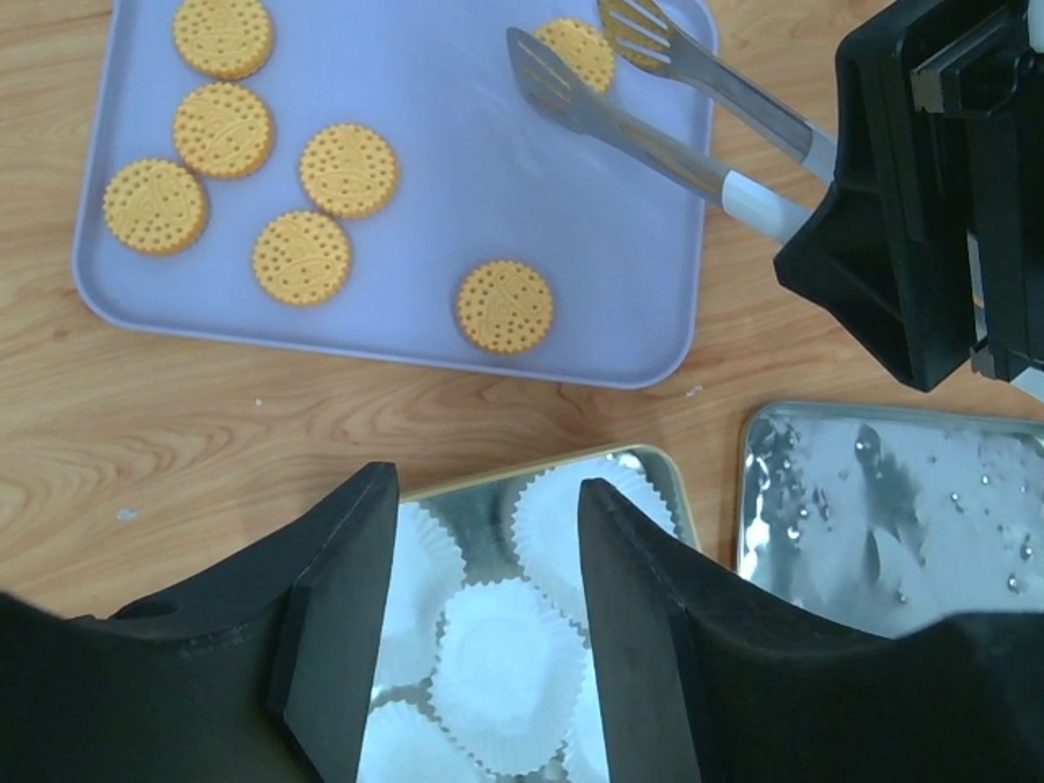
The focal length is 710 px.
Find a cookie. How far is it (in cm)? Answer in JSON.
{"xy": [348, 167], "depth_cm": 35.1}
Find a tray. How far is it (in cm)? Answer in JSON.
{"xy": [915, 522], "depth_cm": 37.1}
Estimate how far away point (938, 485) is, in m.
0.37
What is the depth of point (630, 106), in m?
0.38
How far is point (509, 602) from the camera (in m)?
0.33
